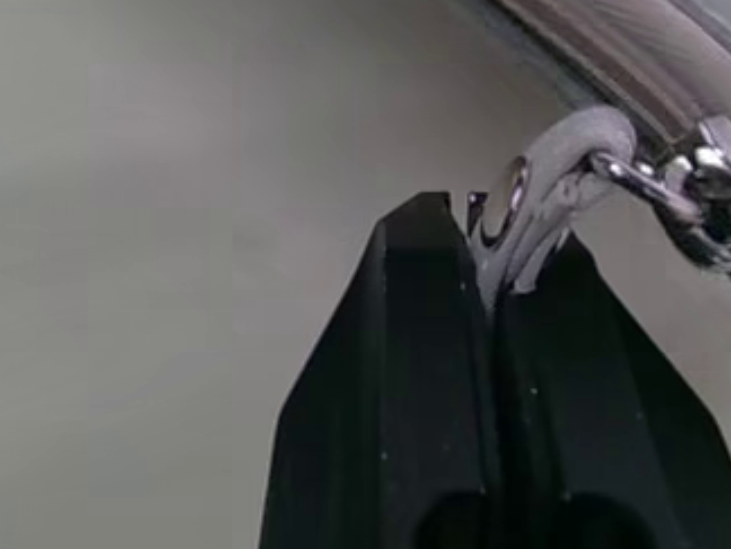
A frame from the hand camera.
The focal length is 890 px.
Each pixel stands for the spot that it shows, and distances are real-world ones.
The straight-line distance between the spot at (610, 3) and the spot at (599, 360) is three centimetres.
The 3D distance between the spot at (700, 414) and the spot at (526, 28) comes to four centimetres.
The estimated depth of the spot at (700, 414) from the camera is seven centimetres.
The Euclidean distance from the spot at (655, 199) to the spot at (289, 509) measures four centimetres.
The depth of the spot at (599, 360) is seven centimetres.
The spot at (526, 28) is more remote from the camera than the spot at (289, 509) by two centimetres.
The spot at (610, 3) lies at roughly eight centimetres from the camera.
